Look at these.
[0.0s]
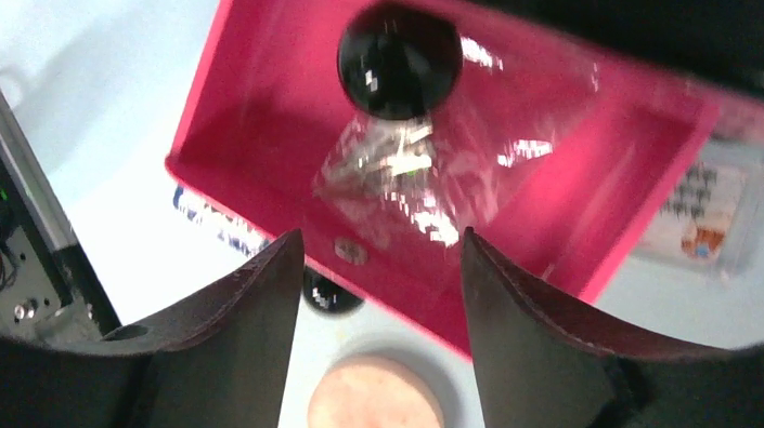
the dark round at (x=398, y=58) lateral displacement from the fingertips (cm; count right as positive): 0.4
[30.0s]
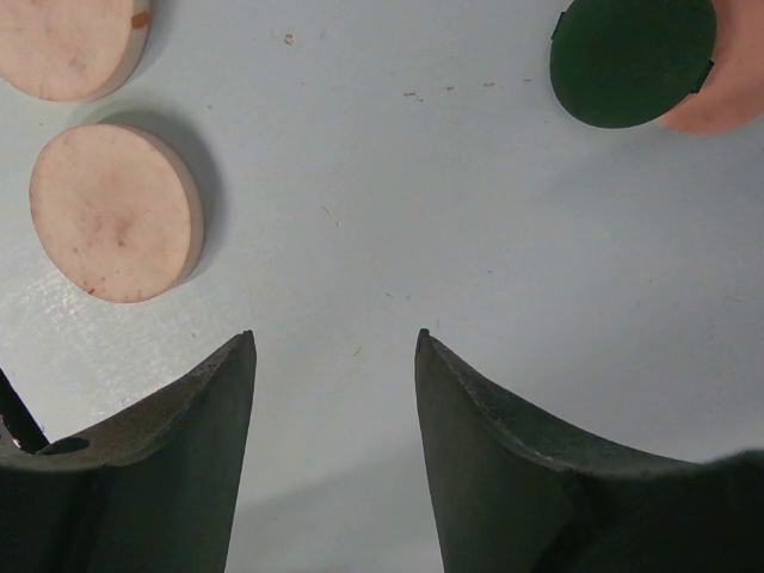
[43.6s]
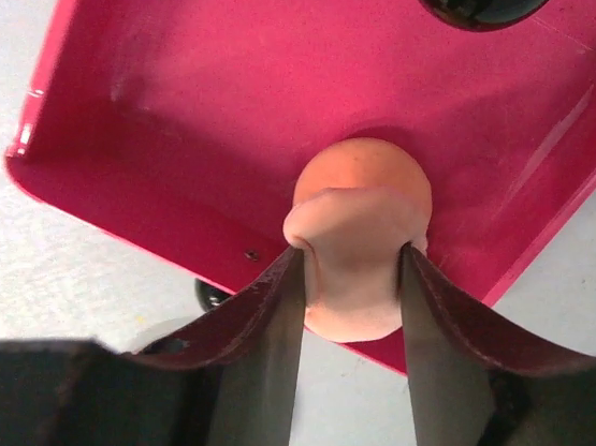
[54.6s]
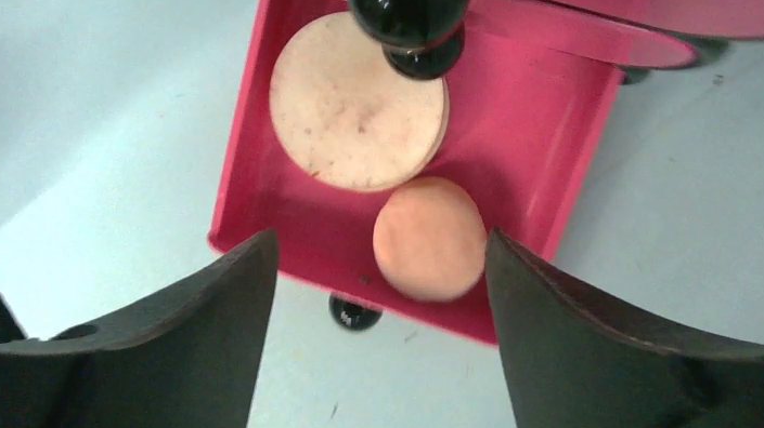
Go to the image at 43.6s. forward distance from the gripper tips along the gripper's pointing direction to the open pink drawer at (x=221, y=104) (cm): 5.7
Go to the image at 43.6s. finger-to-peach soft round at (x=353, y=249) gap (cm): 0.7
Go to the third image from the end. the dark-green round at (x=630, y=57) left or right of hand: right
